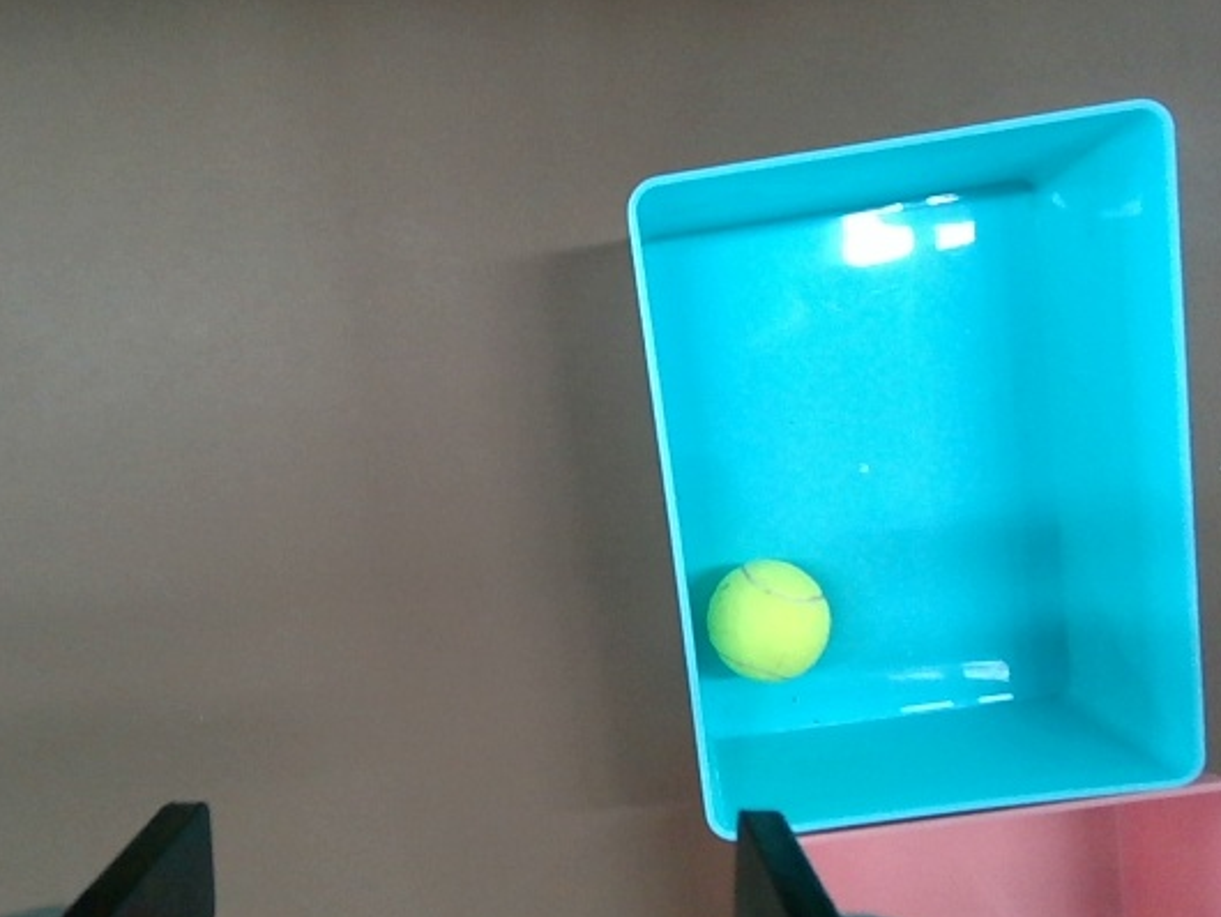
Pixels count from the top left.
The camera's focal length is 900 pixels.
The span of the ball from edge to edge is 6.4 centimetres.
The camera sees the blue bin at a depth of 40.2 centimetres.
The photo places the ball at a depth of 46.1 centimetres.
